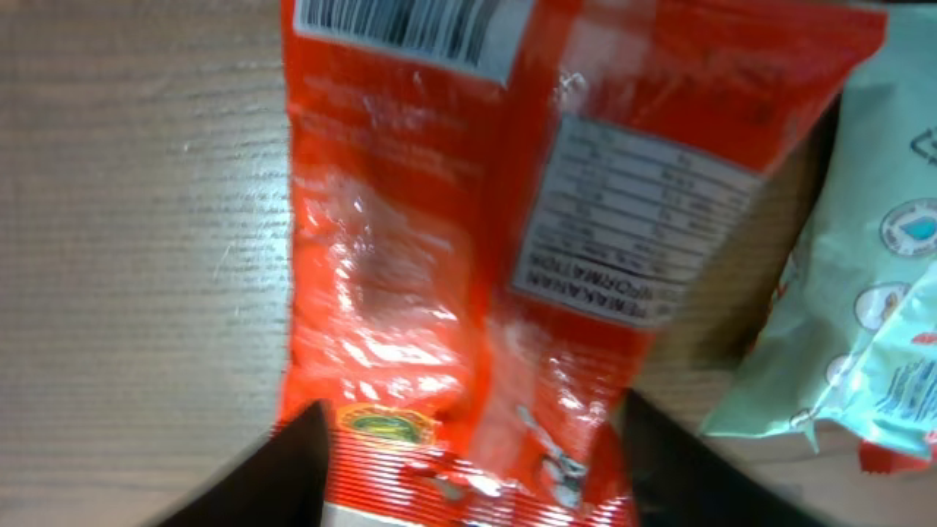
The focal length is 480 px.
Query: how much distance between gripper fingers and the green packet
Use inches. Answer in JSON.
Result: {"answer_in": 4.4}
